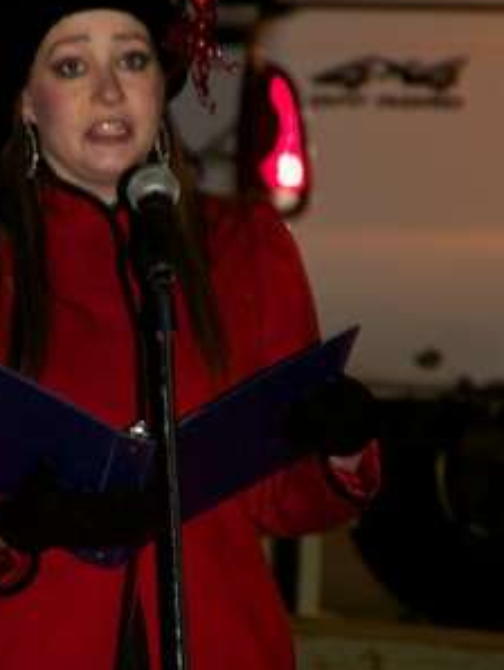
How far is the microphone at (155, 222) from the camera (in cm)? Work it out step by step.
Edge pixels: (152, 162), (152, 283)
True size across the line of sight: about 12.7 cm
Size in pixels = 283 - 162 = 121 px
Focal length: about 4970 px
Distance = focal length * true size / size in pixels = 4970 * 12.7 / 121 = 521.6 cm
